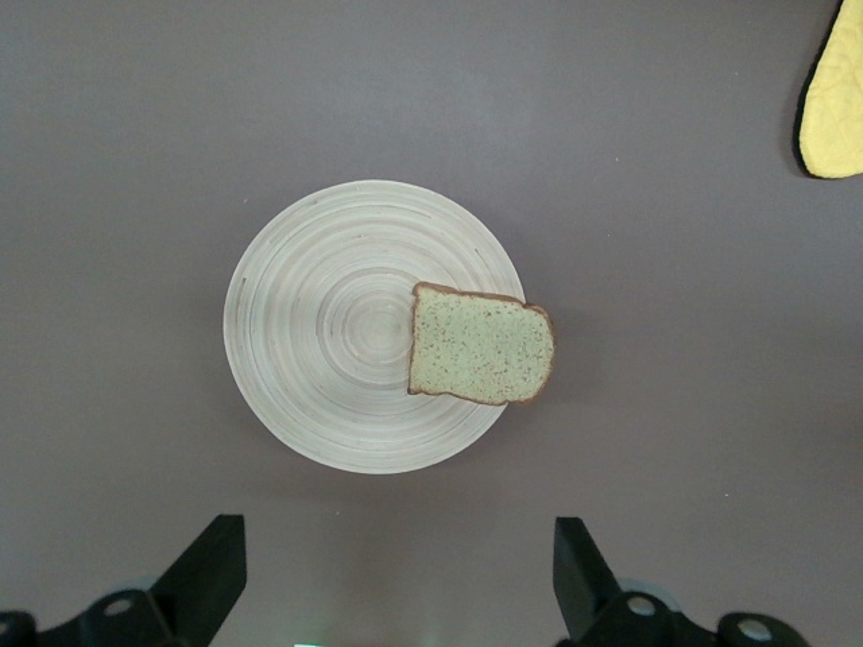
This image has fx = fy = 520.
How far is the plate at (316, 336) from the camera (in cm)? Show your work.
Actual span ≈ 29.9 cm
Edge pixels: (345, 469), (394, 182)
Apparent span = sqrt((394 - 345)^2 + (469 - 182)^2) = 291 px
Distance = focal length * actual span / apparent span = 520 * 29.9 / 291 = 53.4 cm
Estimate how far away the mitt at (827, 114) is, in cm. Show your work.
Actual span ≈ 13.6 cm
Edge pixels: (827, 31), (827, 178)
Apparent span = 178 - 31 = 147 px
Distance = focal length * actual span / apparent span = 520 * 13.6 / 147 = 48.1 cm
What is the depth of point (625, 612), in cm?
10.2
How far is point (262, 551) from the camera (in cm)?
60.7
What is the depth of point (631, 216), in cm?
53.1
